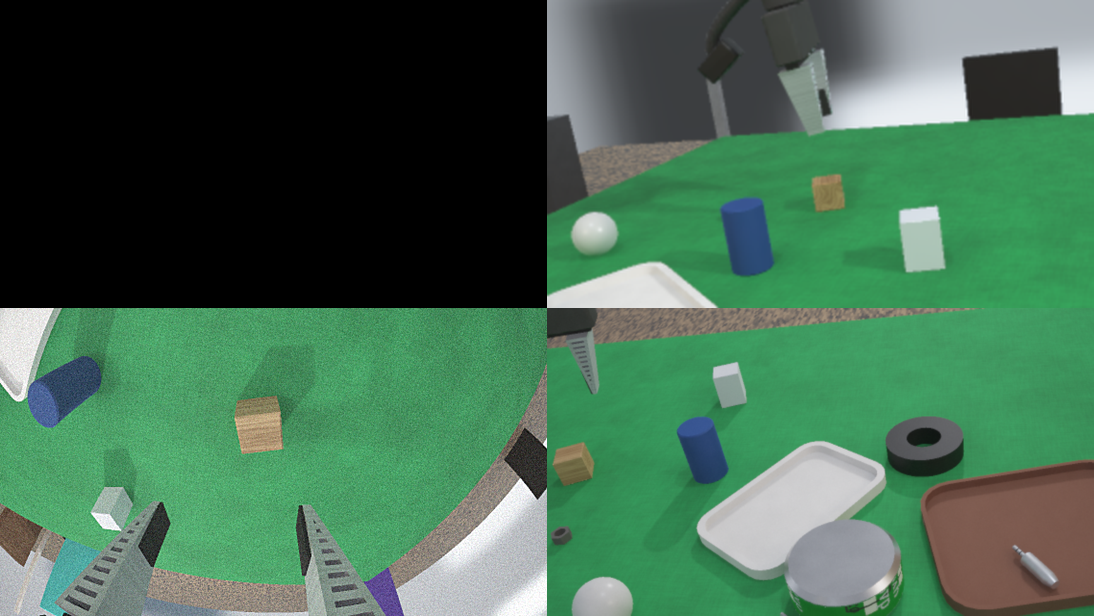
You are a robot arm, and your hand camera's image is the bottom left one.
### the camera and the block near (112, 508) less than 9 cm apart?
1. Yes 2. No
2. No

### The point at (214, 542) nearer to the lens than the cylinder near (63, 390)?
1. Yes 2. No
2. No

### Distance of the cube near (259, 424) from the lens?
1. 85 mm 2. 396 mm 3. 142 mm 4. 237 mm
3. 142 mm

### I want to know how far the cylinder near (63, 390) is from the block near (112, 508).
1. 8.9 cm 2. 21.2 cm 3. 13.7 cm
3. 13.7 cm

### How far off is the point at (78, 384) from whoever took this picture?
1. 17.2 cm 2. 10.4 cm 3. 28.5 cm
2. 10.4 cm

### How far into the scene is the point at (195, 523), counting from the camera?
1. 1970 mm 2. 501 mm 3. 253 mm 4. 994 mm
3. 253 mm

